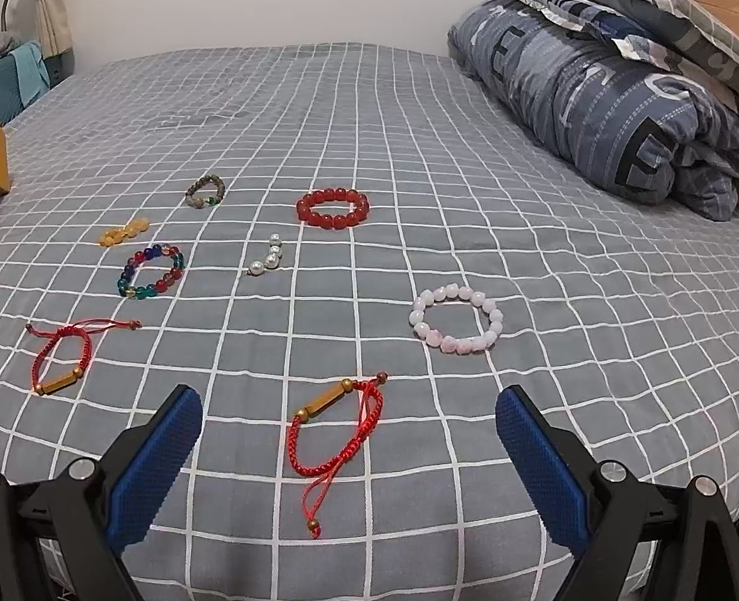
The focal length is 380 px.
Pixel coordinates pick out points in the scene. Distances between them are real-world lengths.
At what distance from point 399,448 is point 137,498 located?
16.7 cm

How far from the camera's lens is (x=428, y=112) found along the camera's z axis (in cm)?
75.5

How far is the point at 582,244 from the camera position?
38.8 centimetres

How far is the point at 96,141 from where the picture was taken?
1.857 feet

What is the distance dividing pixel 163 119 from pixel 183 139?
0.17m

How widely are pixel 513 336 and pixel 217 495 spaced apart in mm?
242

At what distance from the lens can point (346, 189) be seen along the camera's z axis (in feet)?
1.43

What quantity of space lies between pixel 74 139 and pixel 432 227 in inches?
30.63

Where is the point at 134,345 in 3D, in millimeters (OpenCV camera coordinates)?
(-173, 35, 240)

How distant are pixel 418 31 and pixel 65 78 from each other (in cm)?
137.3

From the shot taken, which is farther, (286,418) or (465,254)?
(465,254)

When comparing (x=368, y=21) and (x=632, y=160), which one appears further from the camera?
(x=368, y=21)

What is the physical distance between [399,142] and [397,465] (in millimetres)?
542

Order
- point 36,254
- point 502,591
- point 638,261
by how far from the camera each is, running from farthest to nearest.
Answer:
1. point 638,261
2. point 36,254
3. point 502,591

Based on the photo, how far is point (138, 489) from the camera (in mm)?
66

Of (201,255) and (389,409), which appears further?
(201,255)

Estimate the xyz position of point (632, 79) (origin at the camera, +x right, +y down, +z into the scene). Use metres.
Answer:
(0.426, -0.345, 0.420)

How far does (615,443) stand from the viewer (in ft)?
0.69

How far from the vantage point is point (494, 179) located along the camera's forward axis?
0.50 metres

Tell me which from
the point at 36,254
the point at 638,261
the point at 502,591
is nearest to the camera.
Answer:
the point at 502,591

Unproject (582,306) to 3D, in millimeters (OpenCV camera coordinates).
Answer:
(200, 7, 316)

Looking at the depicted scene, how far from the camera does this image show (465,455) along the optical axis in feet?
0.68

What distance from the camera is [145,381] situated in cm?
22.0
